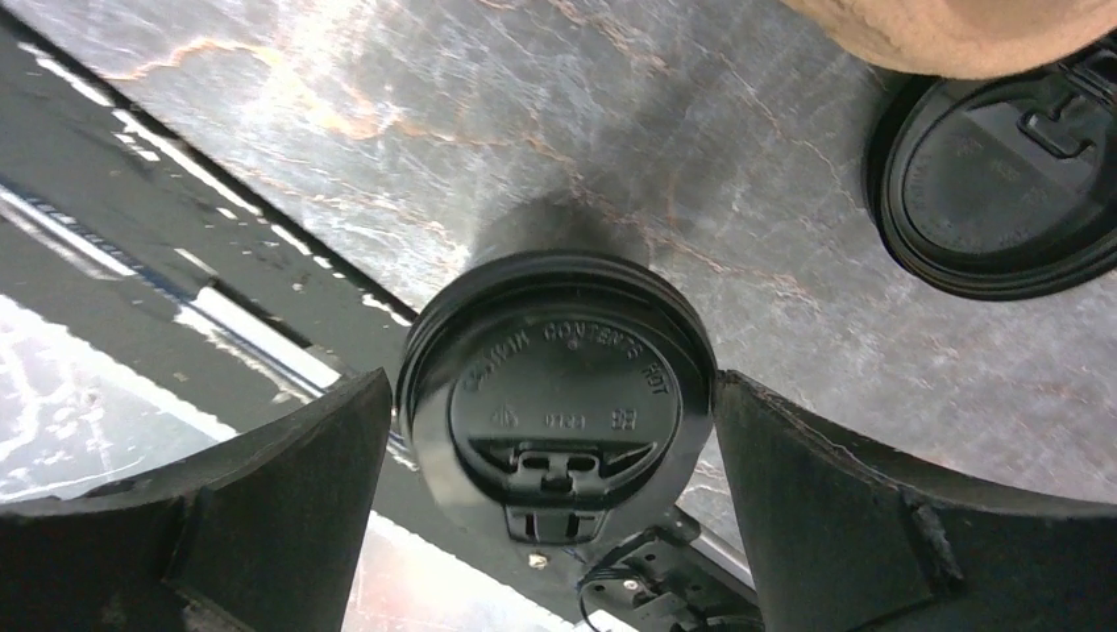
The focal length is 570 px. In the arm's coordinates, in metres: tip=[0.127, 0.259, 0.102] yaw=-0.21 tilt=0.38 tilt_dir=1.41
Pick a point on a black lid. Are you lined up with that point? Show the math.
Black lid: at (560, 374)
Spot straight below the gripper: (549, 381)
Error right in the image ≈ 0.003 m
Error up in the image ≈ 0.005 m
Image right, in the arm's axes = (cos(yaw), sin(yaw)) = (cos(-0.21), sin(-0.21)) = (0.978, -0.208)
Image up, in the arm's axes = (-sin(yaw), cos(yaw)) = (0.208, 0.978)
Move = error right × image right + error up × image up = 0.003 × (0.978, -0.208) + 0.005 × (0.208, 0.978) = (0.004, 0.004) m
New position = tip + move = (0.127, 0.259) + (0.004, 0.004) = (0.131, 0.263) m
Length of the move = √(0.004² + 0.004²) = 0.006 m
Lined up (within 0.02 m)? 0.006 < 0.02, so yes
